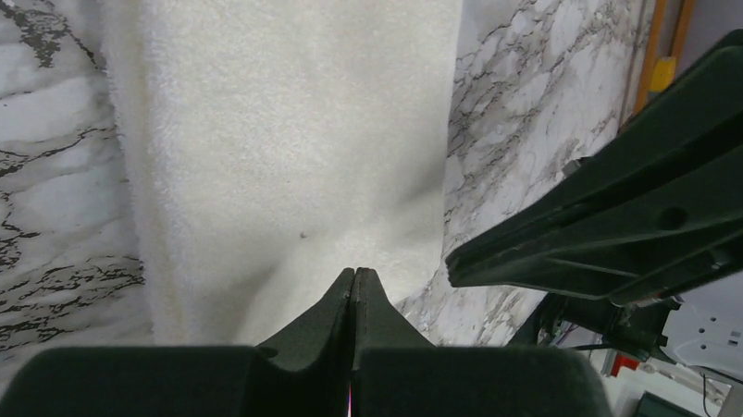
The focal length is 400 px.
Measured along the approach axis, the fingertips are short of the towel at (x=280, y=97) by 43 mm.
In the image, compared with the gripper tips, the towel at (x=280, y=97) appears higher.
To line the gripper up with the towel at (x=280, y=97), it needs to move 25 mm to the left.
